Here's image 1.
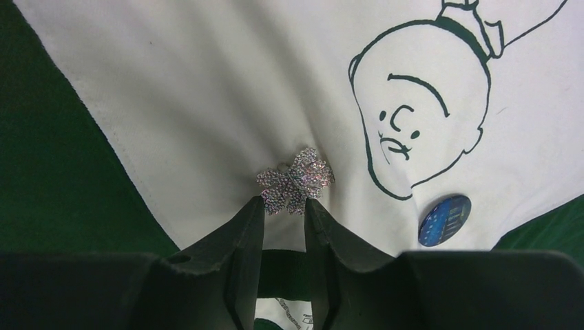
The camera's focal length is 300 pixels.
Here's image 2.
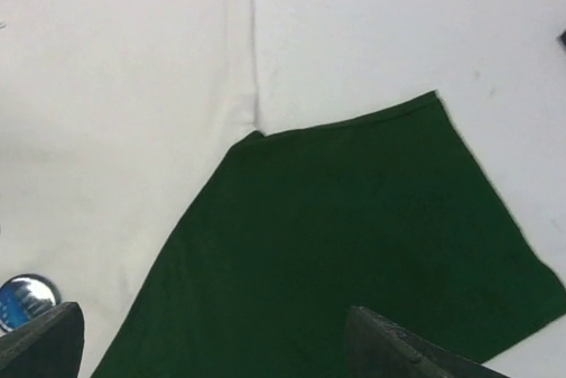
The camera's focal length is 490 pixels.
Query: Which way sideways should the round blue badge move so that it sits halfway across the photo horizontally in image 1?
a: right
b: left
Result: b
